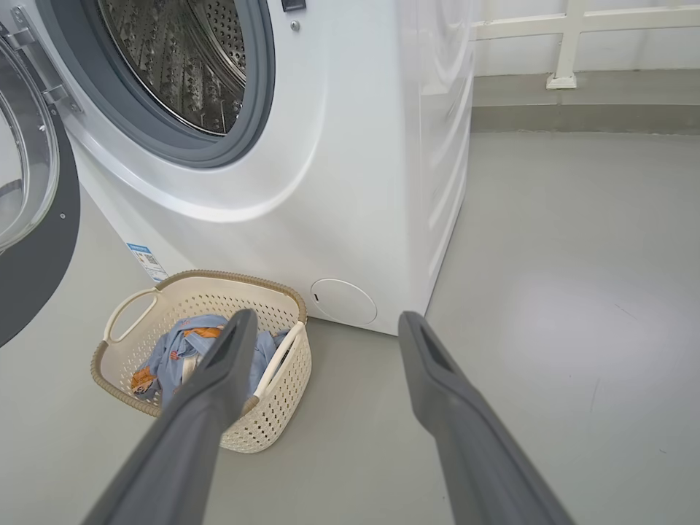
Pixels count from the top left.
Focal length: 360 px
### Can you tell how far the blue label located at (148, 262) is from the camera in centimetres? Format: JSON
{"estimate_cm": 68.8}

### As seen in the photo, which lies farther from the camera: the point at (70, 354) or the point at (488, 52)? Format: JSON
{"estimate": "point at (488, 52)"}

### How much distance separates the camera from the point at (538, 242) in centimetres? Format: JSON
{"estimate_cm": 68.6}

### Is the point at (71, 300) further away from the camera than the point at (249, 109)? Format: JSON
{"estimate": true}

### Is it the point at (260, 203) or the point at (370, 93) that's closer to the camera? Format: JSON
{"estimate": "point at (370, 93)"}

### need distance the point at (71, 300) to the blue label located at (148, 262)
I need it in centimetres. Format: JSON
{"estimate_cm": 28.8}

